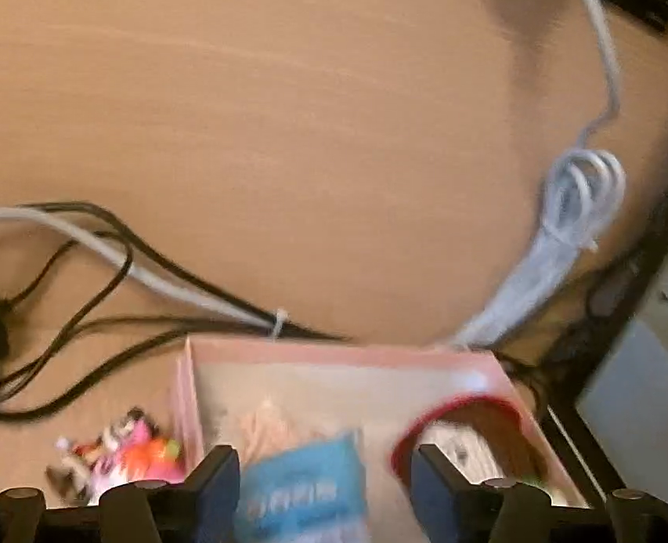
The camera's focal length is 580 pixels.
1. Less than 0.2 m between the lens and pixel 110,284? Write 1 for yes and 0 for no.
0
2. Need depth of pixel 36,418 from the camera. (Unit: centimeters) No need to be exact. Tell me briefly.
Seen from the camera, pixel 36,418 lies at a depth of 28 cm.
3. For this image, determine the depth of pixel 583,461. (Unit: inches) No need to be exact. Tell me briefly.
The distance between the lens and pixel 583,461 is 15 in.
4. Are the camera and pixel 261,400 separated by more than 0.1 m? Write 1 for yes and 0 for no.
1
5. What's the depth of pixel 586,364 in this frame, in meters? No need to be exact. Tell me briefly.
Seen from the camera, pixel 586,364 lies at a depth of 0.40 m.
